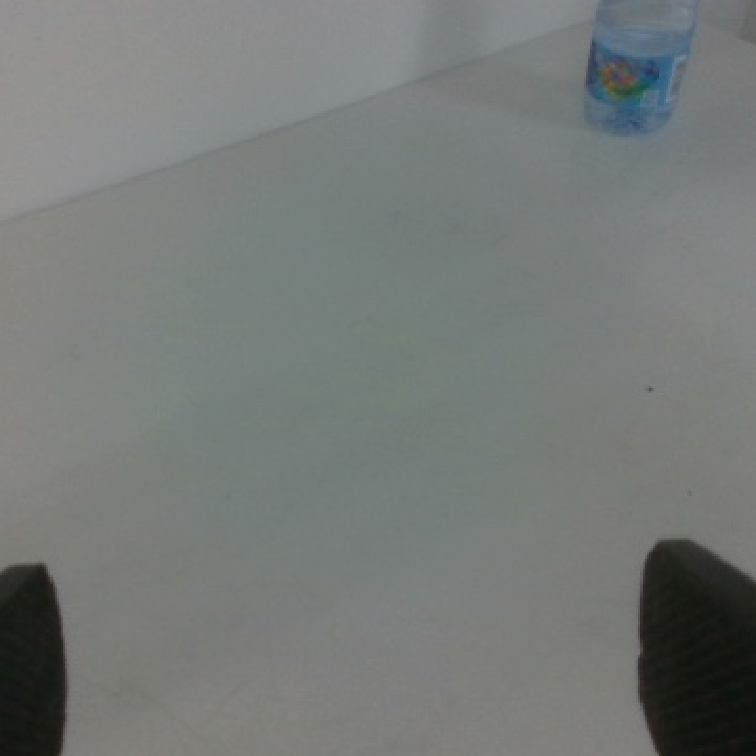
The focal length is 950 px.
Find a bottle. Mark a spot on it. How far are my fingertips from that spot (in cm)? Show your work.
Where the fingertips would meet: pixel (369, 611), depth ~ 11.9 cm
Bottle: pixel (620, 87), depth ~ 64.5 cm
Ahead = object depth - fingertip depth = 64.5 - 11.9 = 52.6 cm
Right of the fingertips ~ 18.6 cm
Down from the fingertips ~ -22.9 cm
Straight-line distance = sqrt(ahead**2 + right**2 + down**2) = sqrt(52.6**2 + 18.6**2 + (-22.9)**2) = 60.3 cm
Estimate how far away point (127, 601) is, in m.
0.410
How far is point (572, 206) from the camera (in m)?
0.612
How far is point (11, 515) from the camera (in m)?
0.448
